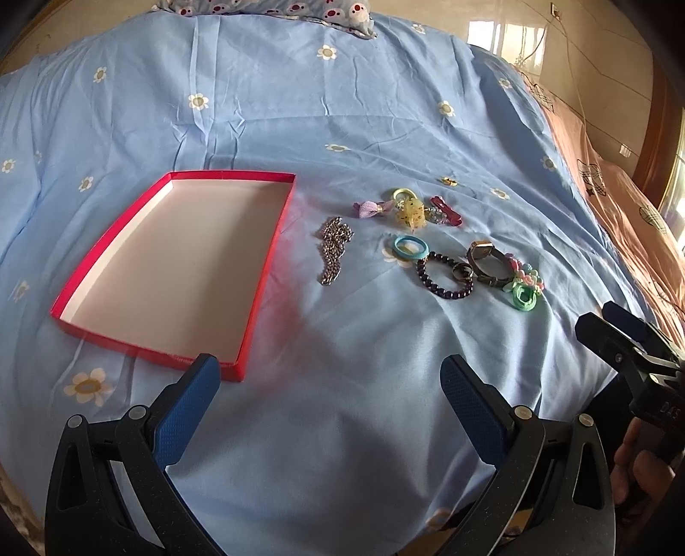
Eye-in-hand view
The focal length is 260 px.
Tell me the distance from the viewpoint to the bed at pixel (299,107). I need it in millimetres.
495 millimetres
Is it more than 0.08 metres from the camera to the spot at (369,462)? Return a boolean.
true
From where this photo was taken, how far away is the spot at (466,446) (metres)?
0.131 metres
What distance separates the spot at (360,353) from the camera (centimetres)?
17.7 centimetres
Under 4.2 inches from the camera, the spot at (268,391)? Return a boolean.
false
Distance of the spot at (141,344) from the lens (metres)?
0.177 metres
